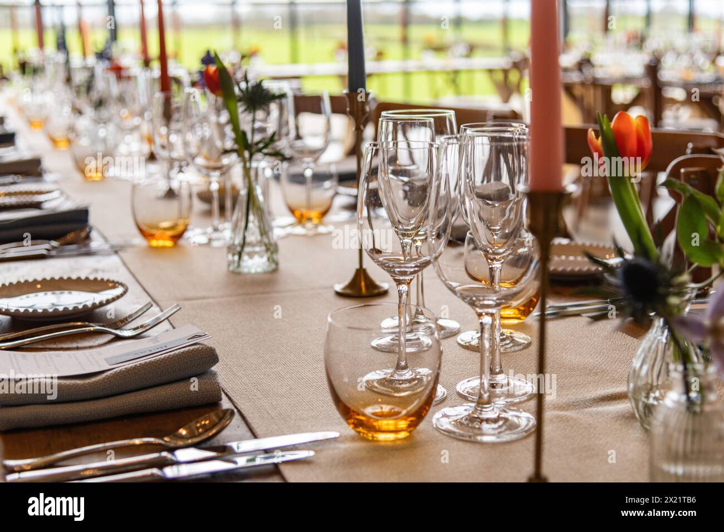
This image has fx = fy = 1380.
(1) Tell me how far into the scene the wine glass at (495, 232) sits, measured from the camera.
A. 33.2 cm
B. 60.2 cm
C. 109.4 cm
Solution: C
(2) Find the depth of the silver knife at (167, 457).
A. 94.1 cm
B. 30.1 cm
C. 53.2 cm
D. 17.0 cm
Solution: A
(3) Tell me if the champagne flute at (399, 245) is nearer to the camera than 85 cm.
A. No
B. Yes
Solution: A
(4) From where this photo was taken, how far away is the spot at pixel (140, 371)?
A. 103.5 cm
B. 448.2 cm
C. 215.4 cm
Solution: A
(5) Using depth, how far is the wine glass at (495, 232) from the silver knife at (167, 457)?
A. 68.6 cm
B. 307.4 cm
C. 145.2 cm
D. 32.4 cm
Solution: D
(6) Camera-to-spot at pixel (454, 453) range?
A. 39.0 cm
B. 95.4 cm
C. 61.0 cm
Solution: B
(7) How far away from the viewer does the spot at pixel (177, 451) sit?
A. 47.5 cm
B. 95.1 cm
Solution: B
(8) How far is the spot at pixel (259, 392) from me, looking through this camera?
A. 107.5 cm
B. 67.1 cm
Solution: A
